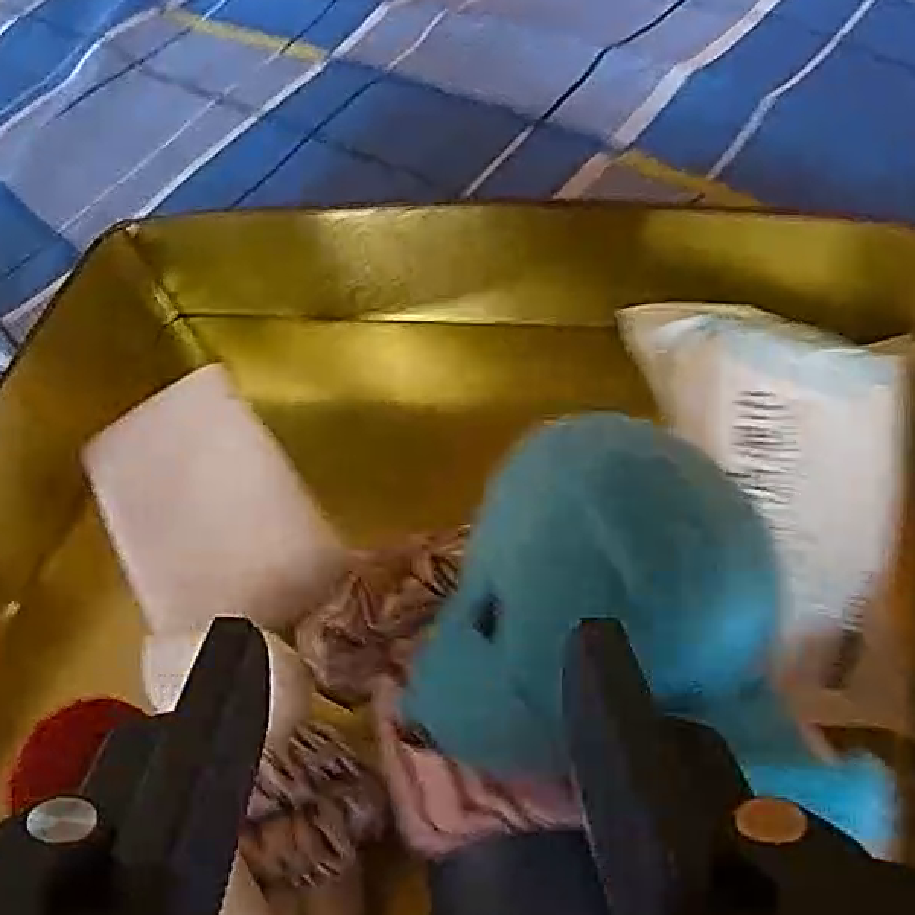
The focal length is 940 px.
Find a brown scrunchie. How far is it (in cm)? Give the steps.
Position in the image: (361, 637)
Edge pixels: (318, 687), (453, 530)
Size in pixels = sqrt((453 - 318)^2 + (687 - 530)^2) = 207 px
Actual size ≈ 4.6 cm
Distance from the camera = focal length * actual size / size in pixels = 940 * 4.6 / 207 = 20.9 cm
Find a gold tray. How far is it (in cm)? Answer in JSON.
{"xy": [396, 349], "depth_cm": 30.6}
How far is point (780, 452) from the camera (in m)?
0.198
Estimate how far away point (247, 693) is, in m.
0.104
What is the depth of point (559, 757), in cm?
14.7
